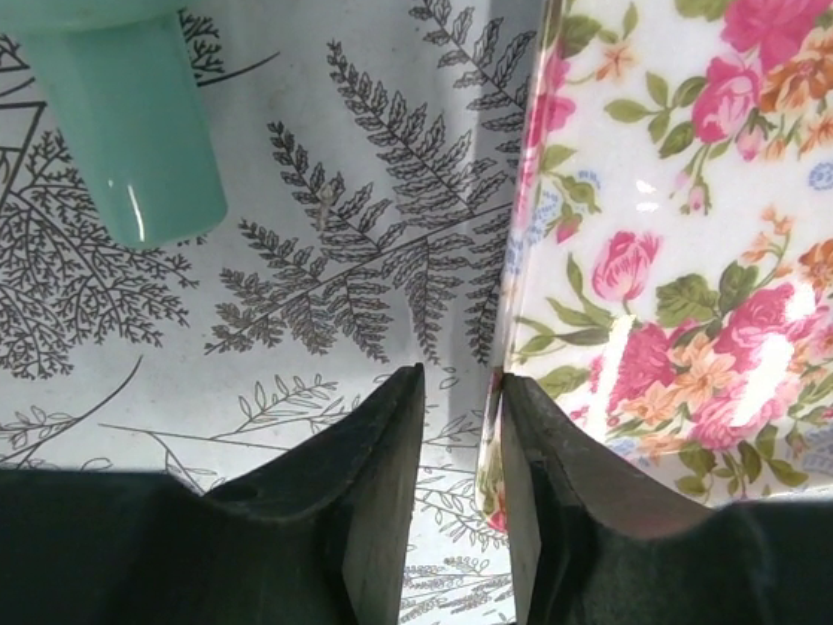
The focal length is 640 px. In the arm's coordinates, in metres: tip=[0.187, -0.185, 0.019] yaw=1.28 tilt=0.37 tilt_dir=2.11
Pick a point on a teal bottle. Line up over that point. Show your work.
Teal bottle: at (88, 0)
Going straight down, the gripper lands at: (445, 359)
Gap right in the picture ≈ -0.049 m
Gap up in the picture ≈ 0.088 m
Picture right, in the arm's axes = (cos(yaw), sin(yaw)) = (cos(1.28), sin(1.28)) = (0.287, 0.958)
Picture up, in the arm's axes = (-sin(yaw), cos(yaw)) = (-0.958, 0.287)
Move = gap right * picture right + gap up * picture up = -0.049 * (0.287, 0.958) + 0.088 * (-0.958, 0.287) = (-0.098, -0.022) m
Goal = tip + move = (0.187, -0.185) + (-0.098, -0.022) = (0.089, -0.207) m
Length of the move = sqrt((-0.098)^2 + (-0.022)^2) = 0.100 m
Lined up already (within 0.02 m)? 0.100 >= 0.02, so no
